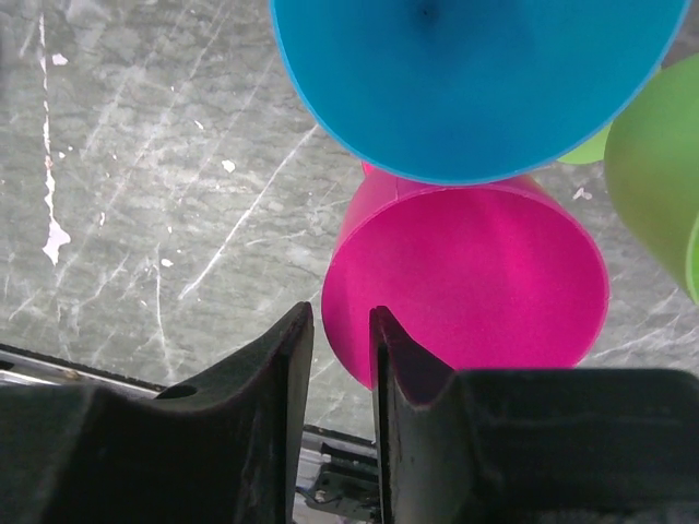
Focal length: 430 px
The gap between the jaw tips and the pink bowl at <488, 273> is about 7 cm.
To grasp the blue bowl at <442, 92>, the jaws have to slide right.
The blue bowl at <442, 92> lies at roughly 14 cm from the camera.
